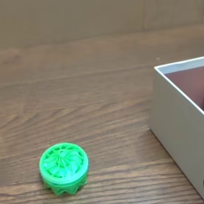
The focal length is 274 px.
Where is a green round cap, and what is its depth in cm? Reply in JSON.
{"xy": [63, 167], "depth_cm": 27.6}
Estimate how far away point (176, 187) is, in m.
0.27
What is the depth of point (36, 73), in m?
0.49
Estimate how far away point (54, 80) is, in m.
0.47
